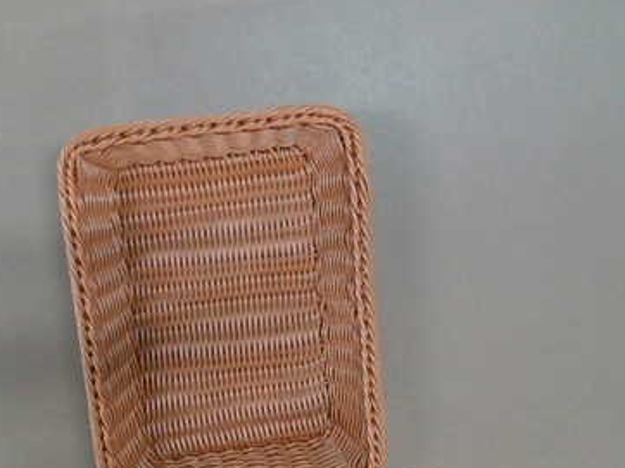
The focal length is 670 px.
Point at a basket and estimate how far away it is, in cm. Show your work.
Position in the image: (218, 230)
Edge pixels: (80, 331), (374, 300)
Apparent span = sqrt((374 - 80)^2 + (331 - 300)^2) = 296 px
Actual span: about 24.3 cm
Depth = focal length * actual span / apparent span = 670 * 24.3 / 296 = 55.0 cm
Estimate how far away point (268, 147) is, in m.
0.57
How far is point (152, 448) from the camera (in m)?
0.63
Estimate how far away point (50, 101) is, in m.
0.58
